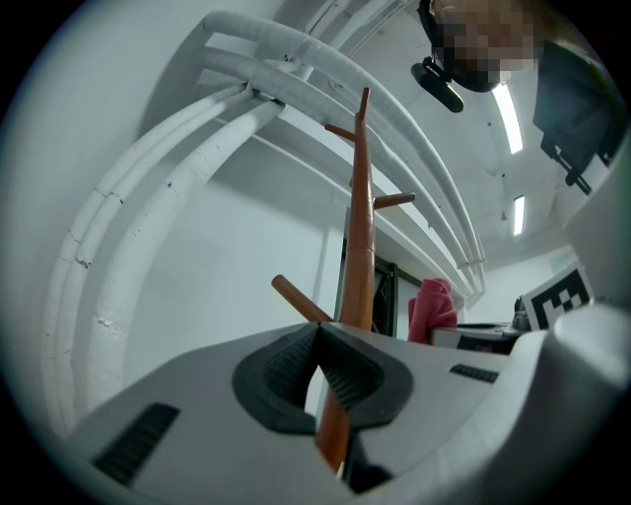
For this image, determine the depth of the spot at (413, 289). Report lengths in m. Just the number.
1.629
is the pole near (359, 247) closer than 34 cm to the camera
Yes
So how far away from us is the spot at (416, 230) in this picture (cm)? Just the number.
115.7
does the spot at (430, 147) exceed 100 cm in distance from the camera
No
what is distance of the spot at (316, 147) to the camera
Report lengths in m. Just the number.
0.725
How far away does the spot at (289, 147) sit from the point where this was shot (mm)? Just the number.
727
